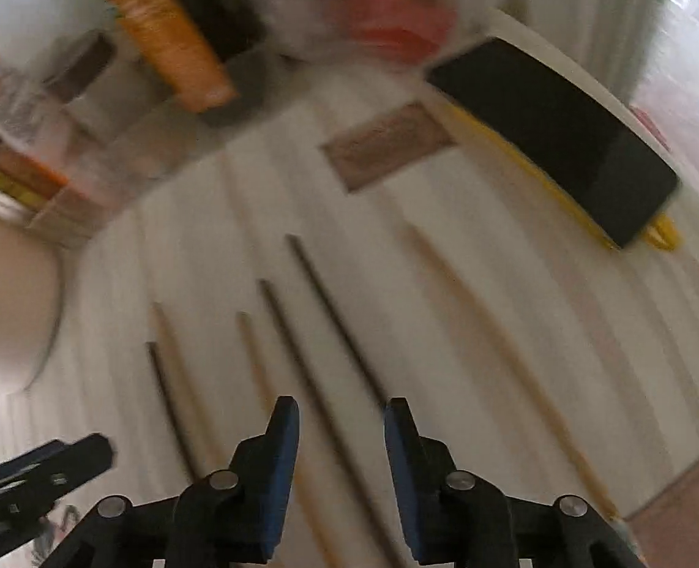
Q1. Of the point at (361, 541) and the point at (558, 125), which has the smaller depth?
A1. the point at (361, 541)

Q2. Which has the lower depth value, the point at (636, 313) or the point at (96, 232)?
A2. the point at (636, 313)

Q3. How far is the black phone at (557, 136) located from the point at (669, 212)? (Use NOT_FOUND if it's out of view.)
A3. 3.1 inches

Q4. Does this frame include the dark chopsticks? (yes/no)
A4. yes

